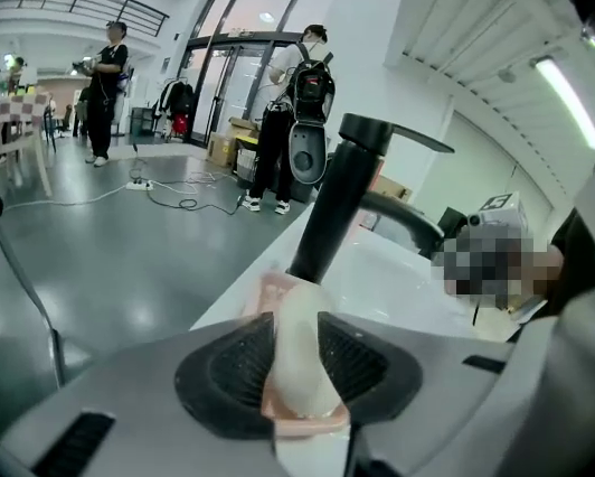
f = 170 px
Depth to point <205, 297>, please. Answer: 66 cm
For point <177, 131> and point <392, 178>, which is farther from the camera? Answer: point <177, 131>
how far away is point <151, 195> from the camera in this shot Answer: 109 cm
How far is point <394, 110> from where the picture was taken? Answer: 190 cm
Depth of point <161, 279> from the viewer? Answer: 63 cm
Let me check the distance from point <177, 131> to point <419, 99>. Answer: 478 cm
Tell me the distance from the camera to point <419, 99>. Answer: 170 cm
